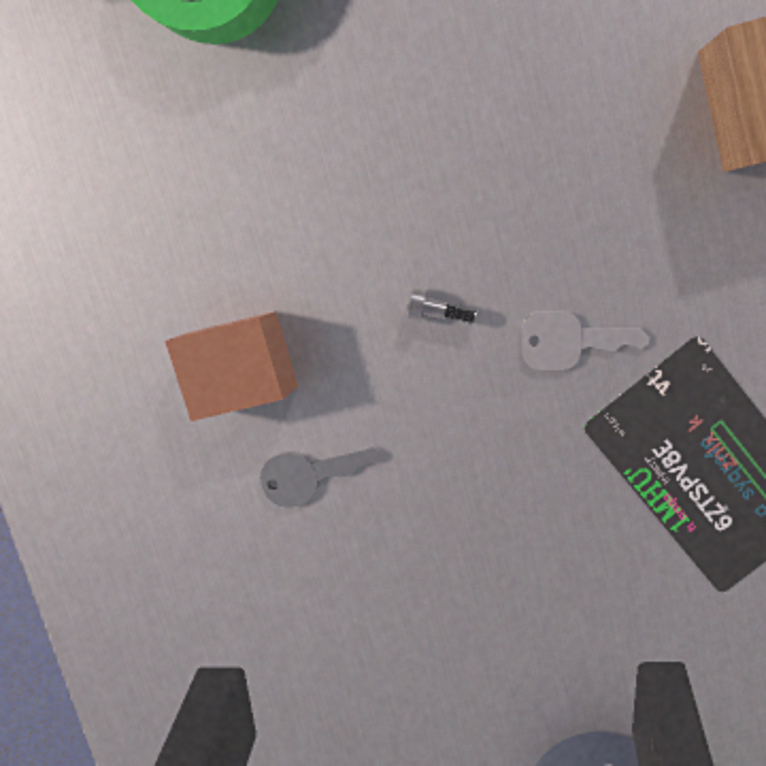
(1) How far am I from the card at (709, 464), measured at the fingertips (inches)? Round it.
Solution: 7
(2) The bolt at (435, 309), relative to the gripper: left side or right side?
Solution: left
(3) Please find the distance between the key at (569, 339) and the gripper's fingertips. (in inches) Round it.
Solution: 7
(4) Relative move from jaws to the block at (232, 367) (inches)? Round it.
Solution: left 3, then up 0, then forward 6
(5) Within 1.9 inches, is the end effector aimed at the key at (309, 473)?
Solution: no
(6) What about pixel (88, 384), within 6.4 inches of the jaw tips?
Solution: no
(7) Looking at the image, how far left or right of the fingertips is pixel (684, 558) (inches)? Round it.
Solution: right 3
